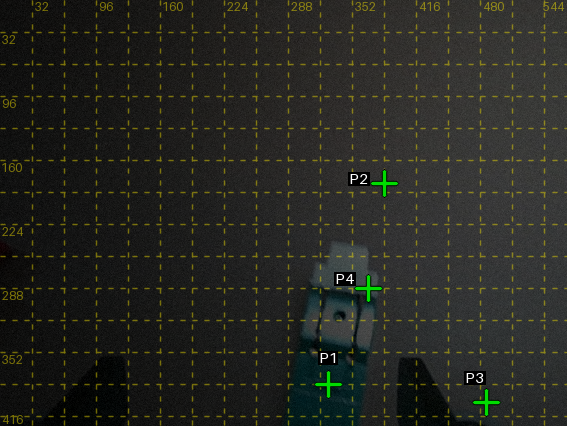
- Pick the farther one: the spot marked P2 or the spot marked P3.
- the spot marked P2
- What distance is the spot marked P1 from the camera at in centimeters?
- 26.7 centimetres
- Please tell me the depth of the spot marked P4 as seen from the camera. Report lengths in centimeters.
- 26.7 centimetres
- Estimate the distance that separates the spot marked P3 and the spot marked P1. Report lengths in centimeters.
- 10.6 centimetres
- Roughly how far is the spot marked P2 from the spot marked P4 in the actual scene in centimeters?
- 11.0 centimetres
